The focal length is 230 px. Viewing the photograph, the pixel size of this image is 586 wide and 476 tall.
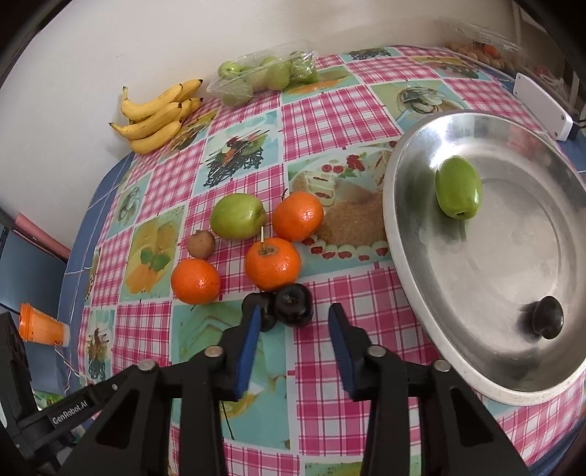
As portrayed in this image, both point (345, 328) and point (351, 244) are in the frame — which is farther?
point (351, 244)

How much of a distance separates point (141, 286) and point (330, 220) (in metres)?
0.223

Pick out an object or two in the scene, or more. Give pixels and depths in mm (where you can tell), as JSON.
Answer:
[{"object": "dark plum", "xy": [293, 305], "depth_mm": 127}, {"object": "steel tray", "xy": [494, 264]}, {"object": "green fruit", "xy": [238, 216], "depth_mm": 162}]

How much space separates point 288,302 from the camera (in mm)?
128

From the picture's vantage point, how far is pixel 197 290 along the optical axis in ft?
0.497

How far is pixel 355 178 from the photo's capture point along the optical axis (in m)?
0.176

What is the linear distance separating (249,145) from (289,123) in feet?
0.185

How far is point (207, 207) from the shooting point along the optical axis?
0.227 meters

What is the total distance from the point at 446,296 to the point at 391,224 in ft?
0.195

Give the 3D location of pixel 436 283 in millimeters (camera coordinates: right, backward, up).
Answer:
(91, -119, -20)

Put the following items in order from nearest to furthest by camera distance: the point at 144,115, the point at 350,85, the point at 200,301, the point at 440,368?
the point at 440,368
the point at 200,301
the point at 350,85
the point at 144,115

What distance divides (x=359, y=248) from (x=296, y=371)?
0.306 ft

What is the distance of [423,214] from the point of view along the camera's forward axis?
0.139 metres

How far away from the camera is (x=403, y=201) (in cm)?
13.0

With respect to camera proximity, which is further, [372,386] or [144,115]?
[144,115]

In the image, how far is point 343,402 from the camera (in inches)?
4.41

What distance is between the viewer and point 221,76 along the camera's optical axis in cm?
30.3

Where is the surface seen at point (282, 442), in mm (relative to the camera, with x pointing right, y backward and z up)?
(-6, -110, -127)
